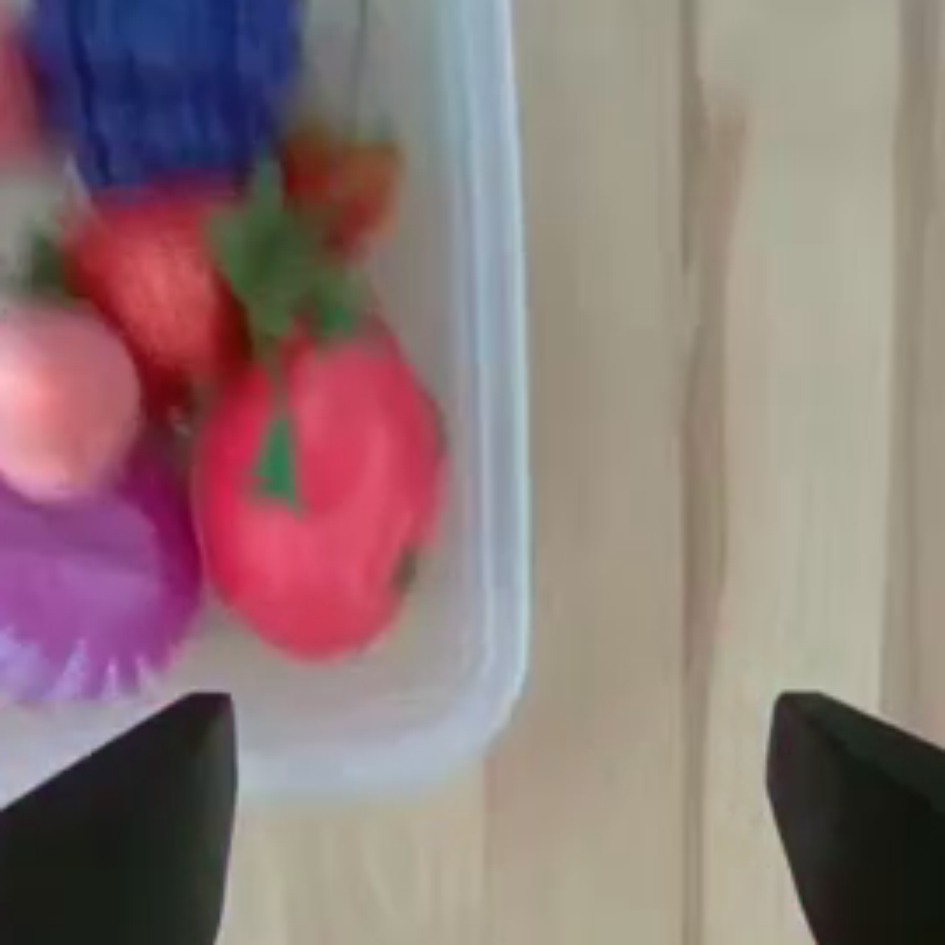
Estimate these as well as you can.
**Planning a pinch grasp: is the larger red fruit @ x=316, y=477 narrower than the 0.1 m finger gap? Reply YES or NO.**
YES

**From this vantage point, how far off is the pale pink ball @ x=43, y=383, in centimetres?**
17.4

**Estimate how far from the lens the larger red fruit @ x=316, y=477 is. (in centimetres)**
19.2

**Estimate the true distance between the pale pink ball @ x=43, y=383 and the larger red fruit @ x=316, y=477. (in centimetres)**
4.6

